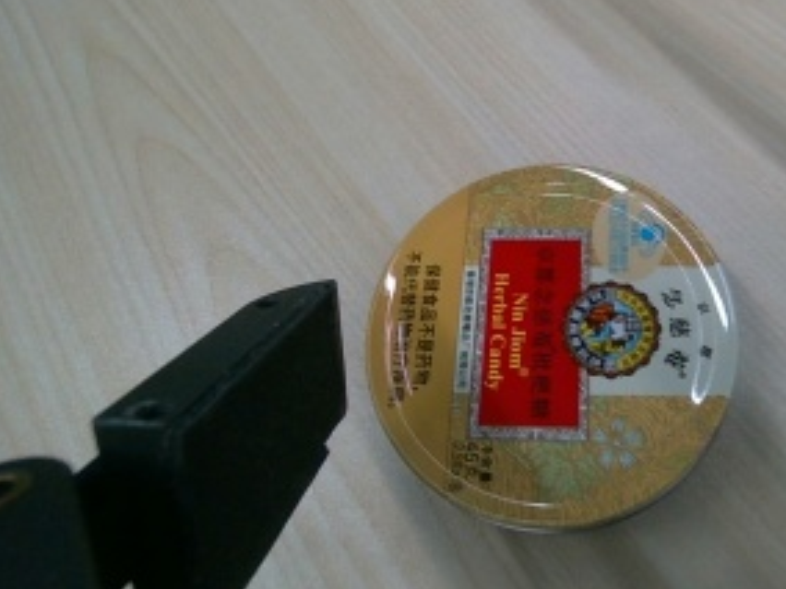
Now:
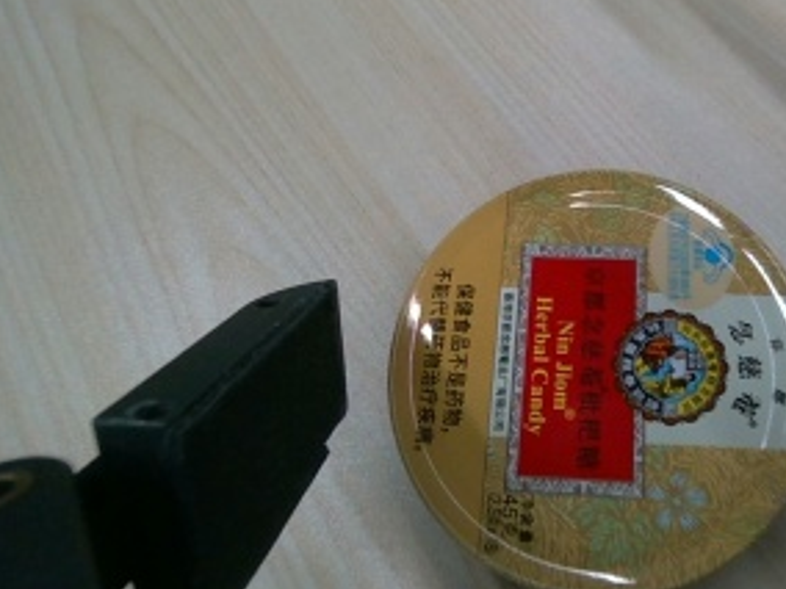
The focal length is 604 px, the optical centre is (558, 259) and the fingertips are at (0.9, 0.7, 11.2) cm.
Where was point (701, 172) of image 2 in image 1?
[647, 170]
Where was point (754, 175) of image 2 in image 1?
[694, 171]
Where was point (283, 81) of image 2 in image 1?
[273, 100]
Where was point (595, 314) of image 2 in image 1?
[546, 286]
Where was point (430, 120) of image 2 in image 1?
[405, 130]
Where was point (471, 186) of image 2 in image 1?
[441, 186]
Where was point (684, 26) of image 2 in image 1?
[632, 44]
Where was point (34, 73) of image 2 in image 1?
[47, 98]
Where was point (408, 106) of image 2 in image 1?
[385, 119]
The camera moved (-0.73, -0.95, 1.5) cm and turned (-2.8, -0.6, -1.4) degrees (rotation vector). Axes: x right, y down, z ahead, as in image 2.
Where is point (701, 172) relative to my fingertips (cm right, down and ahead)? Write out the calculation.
Same point in image 1: (647, 170)
Lens distortion: small
Corrected for the turn = (647, 170) rotated by (2.8, 0.6, 1.4) degrees = (657, 142)
Parallax in x = 657 - 701 = -44 px
Pixels from centre = 657 - 558 = 99 px
Depth = (focal length * move right - pixels from centre * move ahead) / parallax = (604 * (-0.73) - 99 * 1.5) / (-44) = (-440.92 - 148.5) / (-44) = -589.42 / (-44) = 13.4 cm
Right of the camera = (x - centre x) * depth / focal length = (701 - 558) * 13.4 / 604 = 3.2 cm
Down from the camera = (y - centre y) * depth / focal length = (172 - 259) * 13.4 / 604 = -1.9 cm
From the fingertips = (right, down, depth) - fingertips = (3.2, -1.9, 13.4) - (0.9, 0.7, 11.2) = (2.3, -2.6, 2.2) cm
Is that point where the fingertips would close? no
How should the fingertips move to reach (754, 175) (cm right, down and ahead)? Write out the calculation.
Same point in image 1: (694, 171)
Lens distortion: small
Corrected for the turn = (694, 171) rotated by (2.8, 0.6, 1.4) degrees = (704, 144)
Parallax in x = 704 - 754 = -50 px
Pixels from centre = 704 - 558 = 146 px
Depth = (focal length * move right - pixels from centre * move ahead) / parallax = (604 * (-0.73) - 146 * 1.5) / (-50) = (-440.92 - 219) / (-50) = -659.92 / (-50) = 13.2 cm
Right of the camera = (x - centre x) * depth / focal length = (754 - 558) * 13.2 / 604 = 4.3 cm
Down from the camera = (y - centre y) * depth / focal length = (175 - 259) * 13.2 / 604 = -1.8 cm
From the fingertips = (right, down, depth) - fingertips = (4.3, -1.8, 13.2) - (0.9, 0.7, 11.2) = (3.4, -2.5, 2.0) cm
Is that point where the fingertips would close? no
